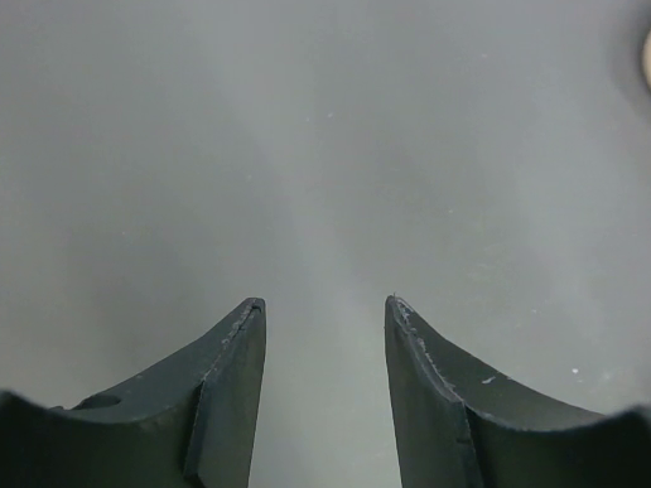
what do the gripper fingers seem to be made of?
they look like they're made of dark plastic or rubber.
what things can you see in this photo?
two dark gripper fingers, a plain grey surface, and the edge of something pale and rounded at the upper right.
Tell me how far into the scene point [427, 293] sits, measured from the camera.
12.2 inches
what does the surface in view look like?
a plain, smooth grey surface with a few small specks
